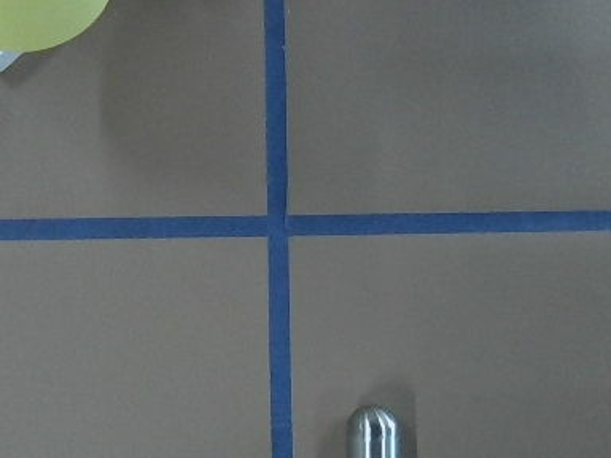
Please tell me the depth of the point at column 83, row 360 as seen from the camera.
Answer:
roughly 33.5 centimetres
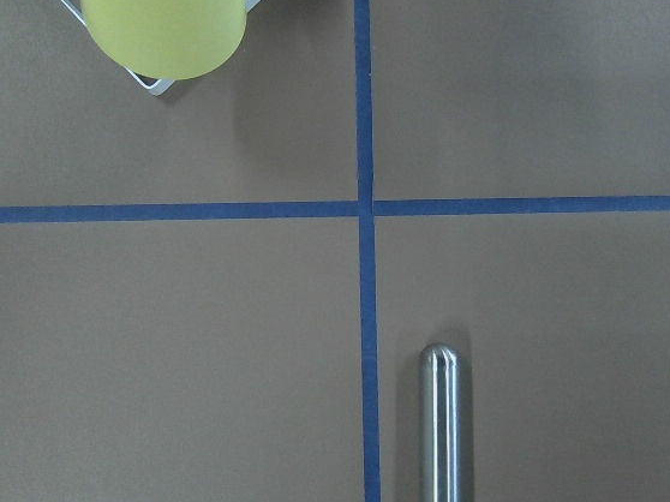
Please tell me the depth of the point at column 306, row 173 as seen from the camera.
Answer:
roughly 35.0 centimetres
